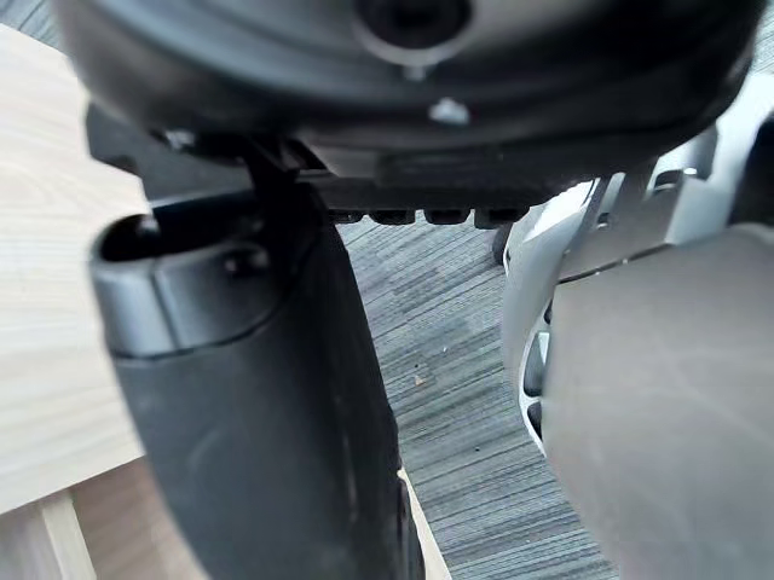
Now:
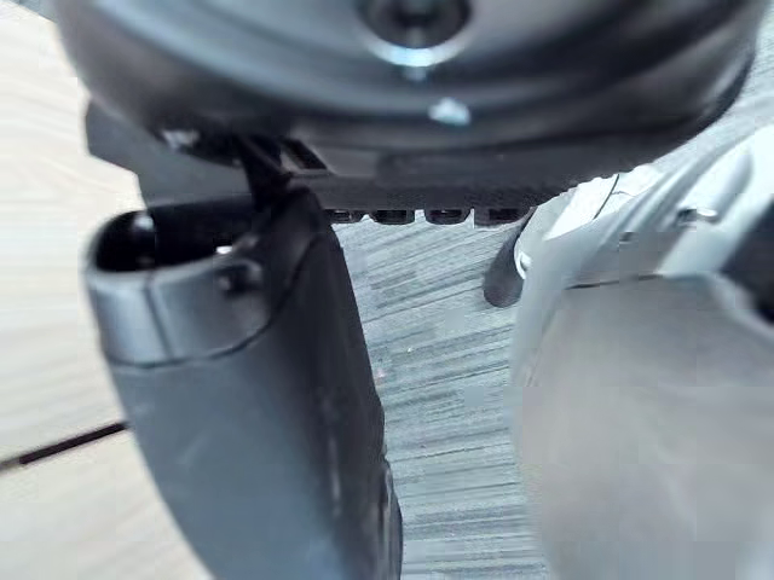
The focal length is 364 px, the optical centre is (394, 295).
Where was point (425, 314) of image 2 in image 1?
[453, 310]
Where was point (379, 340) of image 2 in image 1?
[410, 345]
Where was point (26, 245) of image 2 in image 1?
[54, 265]
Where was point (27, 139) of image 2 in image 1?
[43, 164]
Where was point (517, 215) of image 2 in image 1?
on the gripper
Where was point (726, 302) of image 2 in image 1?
out of view
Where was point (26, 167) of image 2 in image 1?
[45, 190]
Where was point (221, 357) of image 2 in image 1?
moved
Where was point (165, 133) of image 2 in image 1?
on the gripper
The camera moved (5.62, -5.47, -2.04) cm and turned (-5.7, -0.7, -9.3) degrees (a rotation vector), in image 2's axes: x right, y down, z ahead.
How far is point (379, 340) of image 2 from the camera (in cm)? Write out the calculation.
Same point in image 1: (410, 345)
Lens distortion: small
Without the rotation = (410, 345) rotated by (5.7, 0.7, 9.3) degrees = (409, 311)
Shift in x = 409 - 379 = 30 px
Pixels from centre = 409 - 394 = 15 px
Depth = (focal length * move right - pixels from centre * move ahead) / shift = (364 * 5.62 - 15 * (-2.04)) / 30 = (2045.68 - (-30.6)) / 30 = 2076.28 / 30 = 69.2 cm
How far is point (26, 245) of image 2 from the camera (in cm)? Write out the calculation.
Same point in image 1: (54, 265)
Lens distortion: small
Without the rotation = (54, 265) rotated by (5.7, 0.7, 9.3) degrees = (68, 174)
Shift in y = 174 - 245 = -71 px
Pixels from centre = 174 - 295 = -121 px
Depth = (focal length * move down - pixels from centre * move ahead) / shift = (364 * (-5.47) - (-121) * (-2.04)) / (-71) = (-1991.08 - 246.84) / (-71) = -2237.92 / (-71) = 31.5 cm
